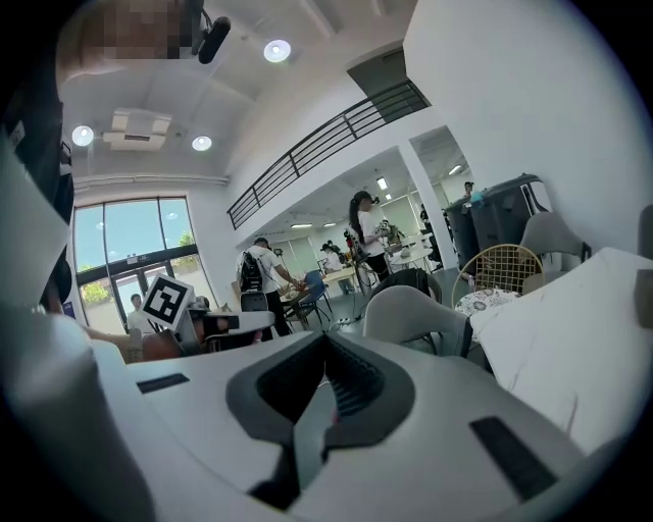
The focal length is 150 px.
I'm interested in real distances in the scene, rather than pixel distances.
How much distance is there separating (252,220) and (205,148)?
258.7 centimetres

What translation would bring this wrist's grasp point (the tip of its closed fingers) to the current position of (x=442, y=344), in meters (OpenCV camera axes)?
(1.007, 0.705, 0.932)

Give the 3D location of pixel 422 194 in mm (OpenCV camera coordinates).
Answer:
(1674, -1097, 2315)

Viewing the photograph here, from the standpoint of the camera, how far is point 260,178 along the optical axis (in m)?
3.958

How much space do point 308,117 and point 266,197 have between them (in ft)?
7.825

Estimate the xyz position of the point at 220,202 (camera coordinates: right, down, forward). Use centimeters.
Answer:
(-378.0, -194.6, 465.5)

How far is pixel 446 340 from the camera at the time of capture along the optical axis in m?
1.051

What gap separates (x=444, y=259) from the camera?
93.76 inches

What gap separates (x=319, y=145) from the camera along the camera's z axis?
3.028 metres

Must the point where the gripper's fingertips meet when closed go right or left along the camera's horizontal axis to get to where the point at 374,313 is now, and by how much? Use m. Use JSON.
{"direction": "right", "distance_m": 0.235}

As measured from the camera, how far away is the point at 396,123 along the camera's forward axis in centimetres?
215.7

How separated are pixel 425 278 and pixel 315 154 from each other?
135.87 inches

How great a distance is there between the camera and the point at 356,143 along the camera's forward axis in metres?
2.580

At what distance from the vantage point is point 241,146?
13.025 feet

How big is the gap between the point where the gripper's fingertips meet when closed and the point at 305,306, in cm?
235.9

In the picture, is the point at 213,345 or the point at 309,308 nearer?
the point at 213,345

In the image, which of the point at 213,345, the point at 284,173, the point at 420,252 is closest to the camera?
the point at 213,345

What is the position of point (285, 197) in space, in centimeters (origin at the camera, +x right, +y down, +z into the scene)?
(-104.1, -148.6, 359.9)

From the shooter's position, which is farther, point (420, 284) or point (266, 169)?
point (266, 169)

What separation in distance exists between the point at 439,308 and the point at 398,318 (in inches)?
7.62

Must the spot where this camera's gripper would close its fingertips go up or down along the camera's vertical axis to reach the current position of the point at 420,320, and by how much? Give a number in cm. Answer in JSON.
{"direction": "down", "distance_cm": 25.0}

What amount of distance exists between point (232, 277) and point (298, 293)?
3375 mm

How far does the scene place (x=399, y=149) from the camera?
229.1cm

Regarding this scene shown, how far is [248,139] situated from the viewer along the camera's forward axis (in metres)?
3.791

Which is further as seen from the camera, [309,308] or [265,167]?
[265,167]

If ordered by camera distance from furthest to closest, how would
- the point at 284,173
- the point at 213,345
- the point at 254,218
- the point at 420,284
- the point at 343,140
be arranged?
the point at 254,218
the point at 284,173
the point at 343,140
the point at 420,284
the point at 213,345

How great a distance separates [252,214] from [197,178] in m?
2.363
